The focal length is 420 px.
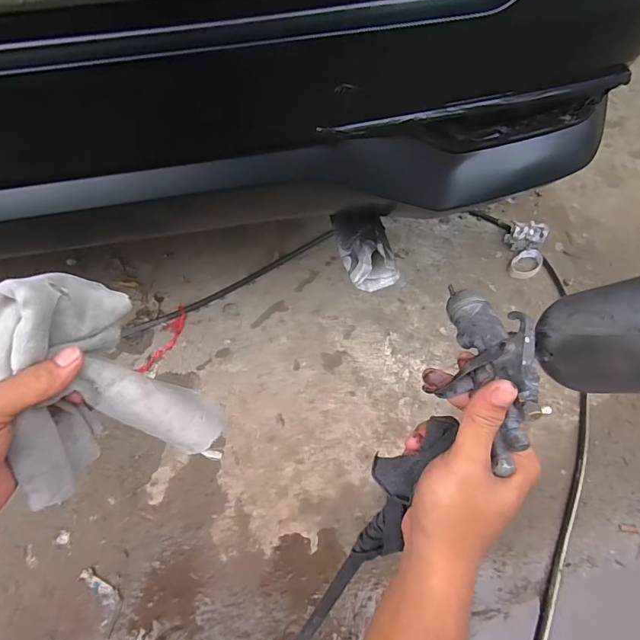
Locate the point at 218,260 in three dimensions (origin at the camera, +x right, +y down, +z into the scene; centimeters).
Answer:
(-25.9, -15.0, 108.5)

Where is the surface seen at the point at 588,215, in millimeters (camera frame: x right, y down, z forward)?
(745, -290, 1176)

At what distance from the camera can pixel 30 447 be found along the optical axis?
0.282 metres

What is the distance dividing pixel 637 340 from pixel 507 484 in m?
0.119

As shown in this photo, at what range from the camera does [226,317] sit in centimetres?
100.4

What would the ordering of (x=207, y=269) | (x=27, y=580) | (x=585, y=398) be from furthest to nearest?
(x=207, y=269)
(x=585, y=398)
(x=27, y=580)

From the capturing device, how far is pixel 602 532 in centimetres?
71.9

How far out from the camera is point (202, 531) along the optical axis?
2.410ft

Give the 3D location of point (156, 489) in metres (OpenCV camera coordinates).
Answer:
(-0.299, 0.311, 0.774)

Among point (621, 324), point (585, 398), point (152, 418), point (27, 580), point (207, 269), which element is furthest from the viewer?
point (207, 269)

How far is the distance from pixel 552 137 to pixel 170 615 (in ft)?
3.052

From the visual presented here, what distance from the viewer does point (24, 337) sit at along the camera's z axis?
0.268 metres

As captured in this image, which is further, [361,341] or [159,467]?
[361,341]

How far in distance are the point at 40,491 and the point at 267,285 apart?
795mm

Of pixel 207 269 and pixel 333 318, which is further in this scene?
pixel 207 269

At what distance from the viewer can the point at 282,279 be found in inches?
41.96

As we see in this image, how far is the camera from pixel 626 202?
119.3 centimetres

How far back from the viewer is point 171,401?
322 millimetres

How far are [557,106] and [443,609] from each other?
2.001 ft

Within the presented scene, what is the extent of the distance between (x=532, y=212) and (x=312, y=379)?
82.7 cm

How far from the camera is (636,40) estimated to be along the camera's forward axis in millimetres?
547

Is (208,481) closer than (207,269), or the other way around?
(208,481)

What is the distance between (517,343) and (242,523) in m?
0.618
